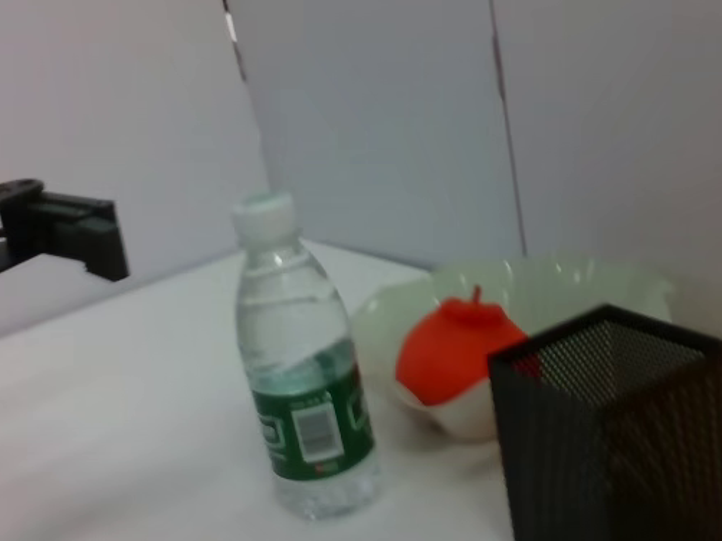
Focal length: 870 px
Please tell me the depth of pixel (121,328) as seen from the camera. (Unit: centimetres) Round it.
84

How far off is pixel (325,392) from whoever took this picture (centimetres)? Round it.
45

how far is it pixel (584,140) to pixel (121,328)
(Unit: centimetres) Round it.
47

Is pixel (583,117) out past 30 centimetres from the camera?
Yes

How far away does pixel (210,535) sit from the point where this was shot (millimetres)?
485

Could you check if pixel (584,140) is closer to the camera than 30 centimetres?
No

